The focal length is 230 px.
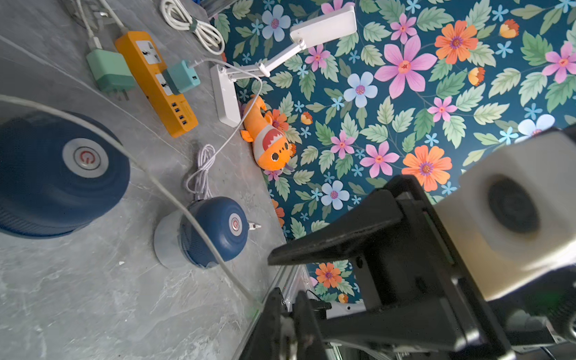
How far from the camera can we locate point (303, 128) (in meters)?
0.713

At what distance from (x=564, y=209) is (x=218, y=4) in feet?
2.588

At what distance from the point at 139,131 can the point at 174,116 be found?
0.059 meters

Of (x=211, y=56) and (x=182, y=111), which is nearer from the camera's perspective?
(x=182, y=111)

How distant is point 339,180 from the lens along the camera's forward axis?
725 millimetres

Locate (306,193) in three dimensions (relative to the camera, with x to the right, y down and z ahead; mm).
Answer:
(61, 39, 764)

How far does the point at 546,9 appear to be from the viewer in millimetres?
502

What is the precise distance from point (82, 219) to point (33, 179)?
0.039 meters

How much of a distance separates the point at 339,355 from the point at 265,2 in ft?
2.681

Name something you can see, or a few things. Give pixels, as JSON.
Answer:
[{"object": "white cable", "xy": [206, 239]}]

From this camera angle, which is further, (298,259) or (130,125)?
(130,125)

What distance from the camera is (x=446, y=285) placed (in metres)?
0.112

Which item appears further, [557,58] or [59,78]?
[557,58]

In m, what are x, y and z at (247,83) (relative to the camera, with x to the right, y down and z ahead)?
(-0.130, -0.289, 0.730)

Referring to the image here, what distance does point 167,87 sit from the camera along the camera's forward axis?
0.393 meters

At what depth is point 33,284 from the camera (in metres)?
0.219

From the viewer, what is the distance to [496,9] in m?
0.523

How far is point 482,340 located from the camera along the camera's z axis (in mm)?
109
